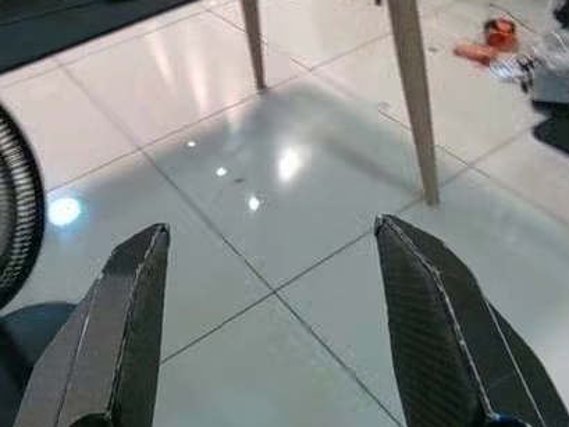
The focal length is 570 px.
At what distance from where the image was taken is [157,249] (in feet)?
0.317

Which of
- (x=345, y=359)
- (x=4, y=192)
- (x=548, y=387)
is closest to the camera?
(x=548, y=387)

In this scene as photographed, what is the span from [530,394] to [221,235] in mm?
1088

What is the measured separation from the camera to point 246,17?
130.6 cm

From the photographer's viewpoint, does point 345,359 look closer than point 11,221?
No

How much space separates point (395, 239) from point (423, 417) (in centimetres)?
3.2

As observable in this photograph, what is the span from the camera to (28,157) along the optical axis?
675 millimetres

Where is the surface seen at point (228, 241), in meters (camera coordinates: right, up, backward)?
(-0.112, -0.054, -1.138)

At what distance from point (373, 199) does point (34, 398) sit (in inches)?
46.21

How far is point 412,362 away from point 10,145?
672 mm

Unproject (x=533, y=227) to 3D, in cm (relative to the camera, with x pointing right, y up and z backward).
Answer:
(48.3, -2.4, -115.3)

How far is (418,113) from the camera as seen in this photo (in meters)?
1.009

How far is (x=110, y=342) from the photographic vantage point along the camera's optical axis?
0.238ft

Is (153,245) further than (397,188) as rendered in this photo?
No

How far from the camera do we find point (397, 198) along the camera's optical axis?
1.226 meters

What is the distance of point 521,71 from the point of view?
1.503 metres

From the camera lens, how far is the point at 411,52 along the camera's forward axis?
92.4cm

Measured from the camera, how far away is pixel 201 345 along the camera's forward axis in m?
0.975

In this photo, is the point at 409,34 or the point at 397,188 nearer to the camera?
the point at 409,34

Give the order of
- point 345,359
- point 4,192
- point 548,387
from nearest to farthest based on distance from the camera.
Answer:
point 548,387, point 4,192, point 345,359

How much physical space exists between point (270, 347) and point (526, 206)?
0.604 m

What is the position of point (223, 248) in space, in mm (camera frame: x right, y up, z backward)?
(-122, -67, -1124)
